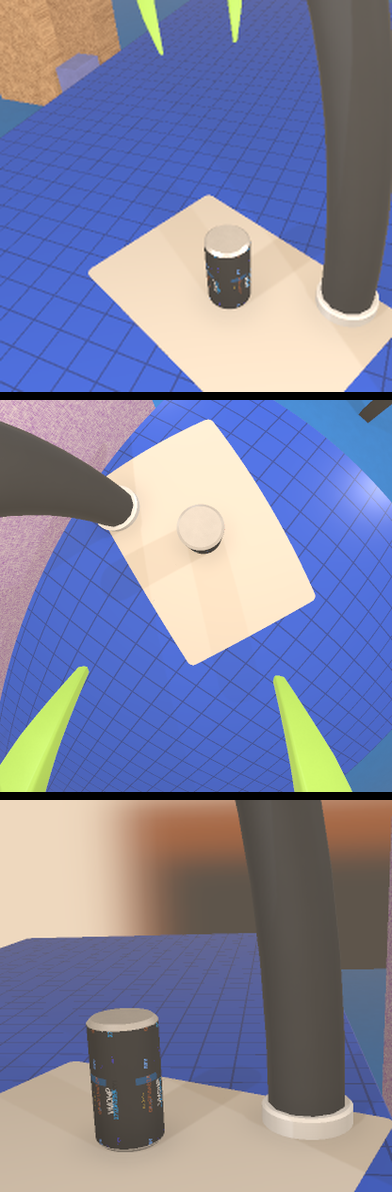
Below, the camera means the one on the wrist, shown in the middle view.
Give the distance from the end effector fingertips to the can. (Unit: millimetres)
258

